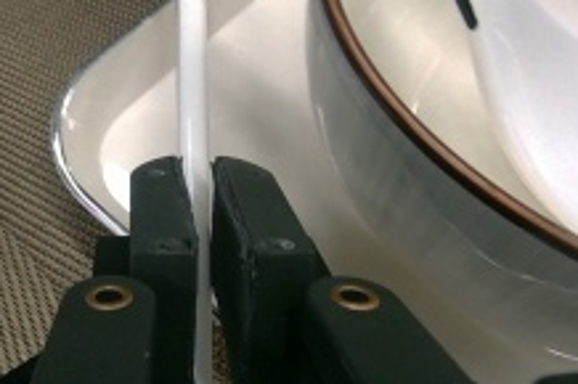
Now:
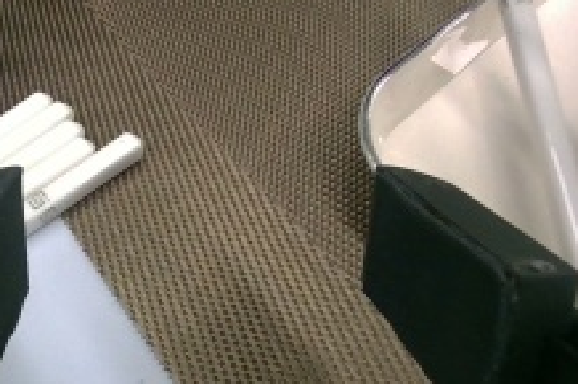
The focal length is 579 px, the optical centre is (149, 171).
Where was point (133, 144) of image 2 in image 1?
out of view
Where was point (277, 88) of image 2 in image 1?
[12, 83]
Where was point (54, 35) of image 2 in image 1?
out of view
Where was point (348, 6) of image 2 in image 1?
out of view
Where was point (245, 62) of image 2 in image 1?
out of view
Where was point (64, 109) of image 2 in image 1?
out of view
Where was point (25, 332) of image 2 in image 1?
out of view
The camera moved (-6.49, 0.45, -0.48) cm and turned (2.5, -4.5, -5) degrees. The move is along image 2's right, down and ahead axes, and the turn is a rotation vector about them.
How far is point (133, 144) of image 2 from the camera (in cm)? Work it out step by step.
Match in image 1: out of view, so can't triangulate
Depth ≈ 16.3 cm
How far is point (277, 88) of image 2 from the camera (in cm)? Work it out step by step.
Match in image 1: (12, 83)
Lens distortion: small
With the camera's turn undone = (12, 83) rotated by (-2.5, 4.5, 5) degrees = (67, 100)
Shift in x = 67 − 277 = -210 px
Pixels from centre = 67 − 149 = -82 px
Depth = (focal length × move right − pixels from centre × move ahead) ÷ shift = (579 × (-6.49) − (-82) × (-0.48)) ÷ (-210) = (-3757.71 − 39.36) ÷ (-210) = -3797.07 ÷ (-210) = 18.1 cm
